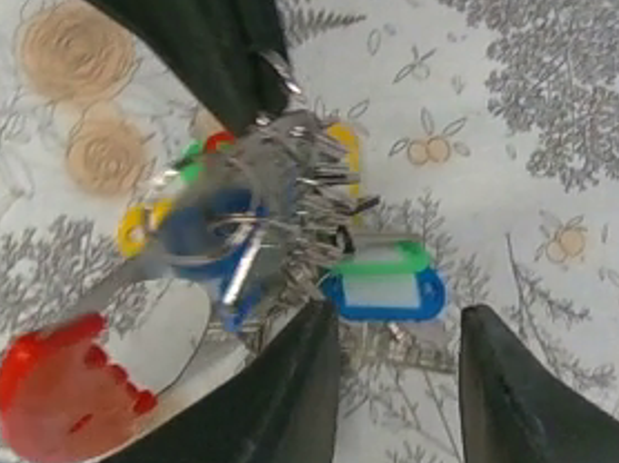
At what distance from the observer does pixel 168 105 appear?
1.036 feet

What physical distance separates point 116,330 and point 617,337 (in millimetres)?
177

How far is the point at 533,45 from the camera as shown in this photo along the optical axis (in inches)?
13.20

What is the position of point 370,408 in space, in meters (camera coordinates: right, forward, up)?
(0.021, 0.298, -0.060)

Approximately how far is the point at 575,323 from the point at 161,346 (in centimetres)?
14.7

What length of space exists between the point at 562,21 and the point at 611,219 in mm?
83

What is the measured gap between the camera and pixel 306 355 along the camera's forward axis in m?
0.118

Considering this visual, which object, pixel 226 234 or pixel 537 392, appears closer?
pixel 537 392

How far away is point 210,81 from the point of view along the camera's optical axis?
0.504ft

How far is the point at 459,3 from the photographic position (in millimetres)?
336

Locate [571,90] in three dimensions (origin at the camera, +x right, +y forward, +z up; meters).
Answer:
(0.103, 0.332, 0.055)

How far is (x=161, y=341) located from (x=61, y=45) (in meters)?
0.111

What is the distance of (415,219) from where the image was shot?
31.5cm

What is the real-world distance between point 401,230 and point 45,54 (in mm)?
140

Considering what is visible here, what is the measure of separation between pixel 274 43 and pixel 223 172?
0.025 metres

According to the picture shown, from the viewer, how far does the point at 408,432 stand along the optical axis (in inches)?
11.72

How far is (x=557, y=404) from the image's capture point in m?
0.098

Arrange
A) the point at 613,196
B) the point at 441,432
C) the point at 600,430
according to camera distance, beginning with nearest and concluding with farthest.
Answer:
the point at 600,430, the point at 441,432, the point at 613,196

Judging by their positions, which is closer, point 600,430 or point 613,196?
point 600,430

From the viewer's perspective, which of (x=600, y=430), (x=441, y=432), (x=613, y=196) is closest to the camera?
(x=600, y=430)

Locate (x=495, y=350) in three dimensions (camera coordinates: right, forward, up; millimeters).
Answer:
(25, 117, -16)

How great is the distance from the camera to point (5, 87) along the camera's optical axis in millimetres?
312
